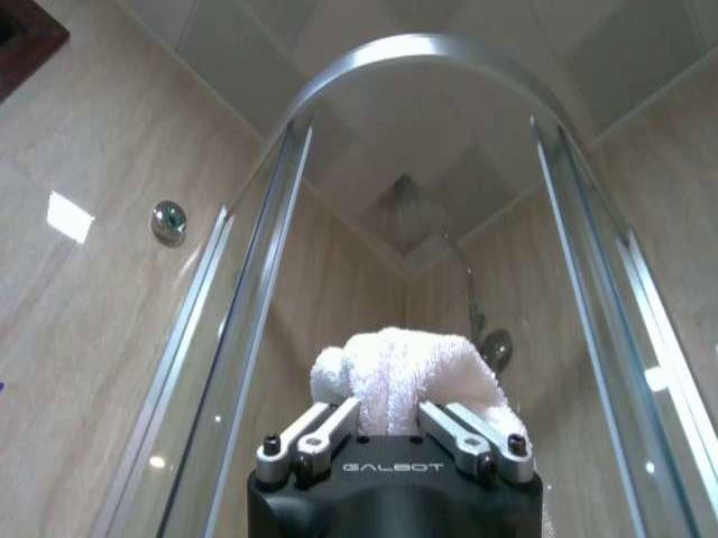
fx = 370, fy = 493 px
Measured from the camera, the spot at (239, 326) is 64.2 centimeters away.
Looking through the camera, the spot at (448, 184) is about 134.6 centimeters away.
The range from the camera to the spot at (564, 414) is 97.2 centimeters.
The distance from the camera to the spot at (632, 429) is 47.8 centimeters.
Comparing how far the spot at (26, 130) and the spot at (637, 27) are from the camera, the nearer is the spot at (26, 130).
